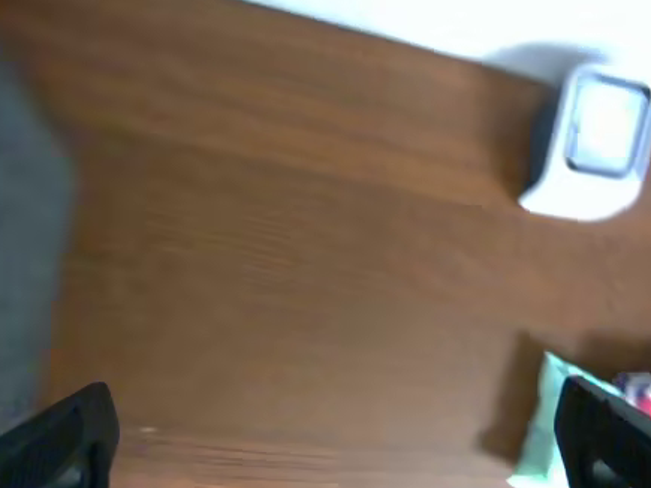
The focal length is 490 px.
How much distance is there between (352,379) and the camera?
432 millimetres

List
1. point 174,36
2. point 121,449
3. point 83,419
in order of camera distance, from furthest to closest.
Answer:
point 174,36
point 121,449
point 83,419

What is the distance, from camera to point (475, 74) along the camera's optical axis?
49.1 centimetres

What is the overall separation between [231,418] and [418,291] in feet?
0.652

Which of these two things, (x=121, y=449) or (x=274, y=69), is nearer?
(x=121, y=449)

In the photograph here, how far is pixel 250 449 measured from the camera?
0.412 metres

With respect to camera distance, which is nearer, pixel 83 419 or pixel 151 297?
pixel 83 419

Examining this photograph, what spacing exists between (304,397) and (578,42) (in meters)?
0.407

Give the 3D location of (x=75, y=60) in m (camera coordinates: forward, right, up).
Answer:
(0.433, -0.222, 0.163)

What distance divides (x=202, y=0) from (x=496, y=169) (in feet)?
1.074

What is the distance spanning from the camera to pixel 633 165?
1.386 ft

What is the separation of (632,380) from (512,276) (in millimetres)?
141

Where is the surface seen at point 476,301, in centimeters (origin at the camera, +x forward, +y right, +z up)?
(45.9, 14.4, -5.5)

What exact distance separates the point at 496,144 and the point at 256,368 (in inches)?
12.48

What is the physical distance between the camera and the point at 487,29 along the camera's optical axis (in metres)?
0.443

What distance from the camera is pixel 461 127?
48.0 centimetres

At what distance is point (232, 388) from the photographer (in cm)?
41.6

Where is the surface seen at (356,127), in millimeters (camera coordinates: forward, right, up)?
(464, 30, 111)

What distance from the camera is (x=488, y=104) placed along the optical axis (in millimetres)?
488

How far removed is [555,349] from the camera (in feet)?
1.524

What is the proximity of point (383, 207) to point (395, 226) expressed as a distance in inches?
0.85

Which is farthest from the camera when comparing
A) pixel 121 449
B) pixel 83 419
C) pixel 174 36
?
pixel 174 36

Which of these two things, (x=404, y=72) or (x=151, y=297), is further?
(x=404, y=72)
